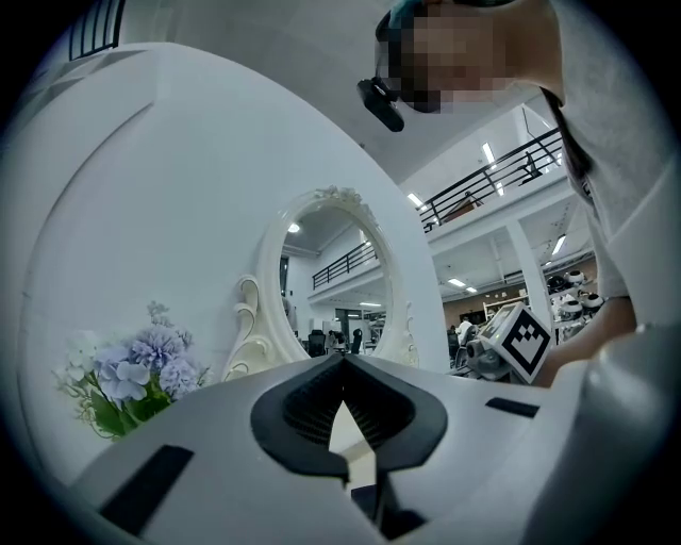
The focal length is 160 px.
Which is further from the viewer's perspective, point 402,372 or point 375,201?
point 375,201

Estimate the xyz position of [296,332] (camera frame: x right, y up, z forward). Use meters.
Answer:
(-0.114, -0.155, 0.394)

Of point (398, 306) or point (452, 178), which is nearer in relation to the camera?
point (398, 306)

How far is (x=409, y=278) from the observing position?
0.760 m

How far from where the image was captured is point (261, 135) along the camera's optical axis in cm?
44.3

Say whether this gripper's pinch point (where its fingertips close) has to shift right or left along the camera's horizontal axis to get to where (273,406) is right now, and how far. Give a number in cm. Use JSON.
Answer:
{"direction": "left", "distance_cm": 3.4}

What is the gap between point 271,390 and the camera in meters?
0.061

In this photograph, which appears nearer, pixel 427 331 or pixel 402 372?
pixel 402 372

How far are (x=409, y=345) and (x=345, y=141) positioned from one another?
1.140 m

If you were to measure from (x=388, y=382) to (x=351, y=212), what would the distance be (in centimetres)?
64.0

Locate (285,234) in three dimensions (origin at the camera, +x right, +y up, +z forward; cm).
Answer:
(-14.8, 10.5, 41.8)

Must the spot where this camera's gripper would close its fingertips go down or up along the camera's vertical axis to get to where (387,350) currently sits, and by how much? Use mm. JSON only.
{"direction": "down", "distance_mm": 222}

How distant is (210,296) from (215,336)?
0.083 meters

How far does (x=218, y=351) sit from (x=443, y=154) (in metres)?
5.390

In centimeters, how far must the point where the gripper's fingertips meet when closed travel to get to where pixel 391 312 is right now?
52.9

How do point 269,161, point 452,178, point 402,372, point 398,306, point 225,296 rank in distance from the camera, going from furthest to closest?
point 452,178, point 398,306, point 269,161, point 225,296, point 402,372

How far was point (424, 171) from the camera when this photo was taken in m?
3.734

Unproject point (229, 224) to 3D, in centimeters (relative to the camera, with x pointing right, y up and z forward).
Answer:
(-26.6, 11.8, 33.2)

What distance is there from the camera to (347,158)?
0.745m

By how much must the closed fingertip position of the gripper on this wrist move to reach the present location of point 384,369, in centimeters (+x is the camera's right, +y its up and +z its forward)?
(1.8, -0.3, -2.7)

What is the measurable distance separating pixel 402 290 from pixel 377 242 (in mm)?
236

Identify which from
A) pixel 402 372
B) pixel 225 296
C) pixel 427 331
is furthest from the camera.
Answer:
pixel 427 331

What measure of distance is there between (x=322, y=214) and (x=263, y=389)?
553 millimetres

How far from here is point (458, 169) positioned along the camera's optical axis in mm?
2976

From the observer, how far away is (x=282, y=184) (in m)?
0.444

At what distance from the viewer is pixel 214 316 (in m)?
0.271

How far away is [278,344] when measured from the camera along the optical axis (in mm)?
322
